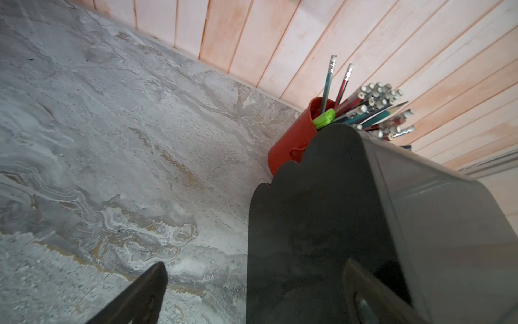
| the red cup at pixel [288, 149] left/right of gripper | right |
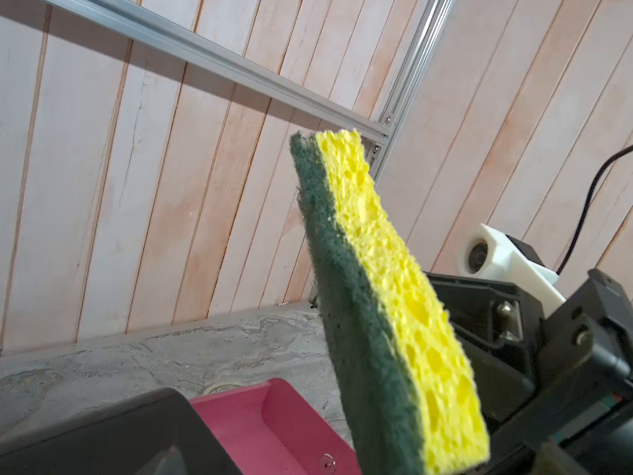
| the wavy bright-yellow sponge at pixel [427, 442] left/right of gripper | right |
